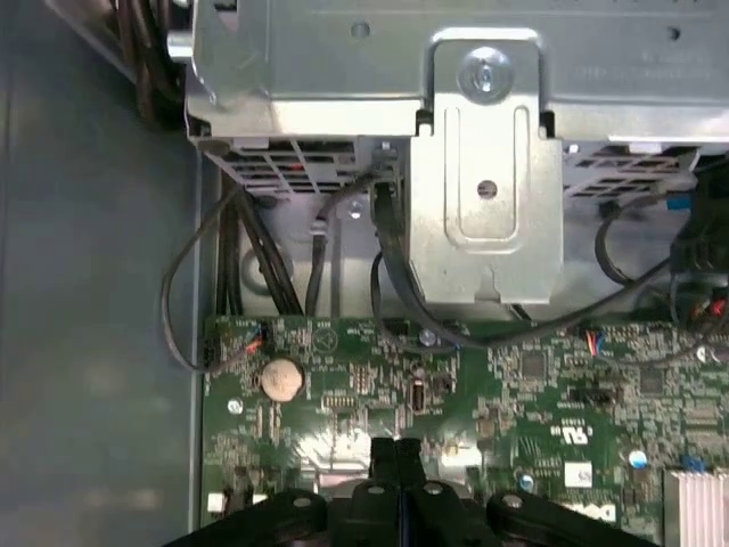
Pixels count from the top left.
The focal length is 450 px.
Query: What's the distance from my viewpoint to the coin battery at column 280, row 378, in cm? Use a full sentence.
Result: Seen from the camera, the coin battery at column 280, row 378 lies at a depth of 21.6 cm.
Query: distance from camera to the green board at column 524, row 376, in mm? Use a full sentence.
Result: The green board at column 524, row 376 is at a depth of 220 mm.
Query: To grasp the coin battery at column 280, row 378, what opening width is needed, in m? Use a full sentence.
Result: To grasp the coin battery at column 280, row 378, the gripper must open about 0.020 m.
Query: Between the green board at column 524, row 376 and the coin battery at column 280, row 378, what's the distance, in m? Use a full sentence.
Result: A straight line from the green board at column 524, row 376 to the coin battery at column 280, row 378 would be 0.118 m long.
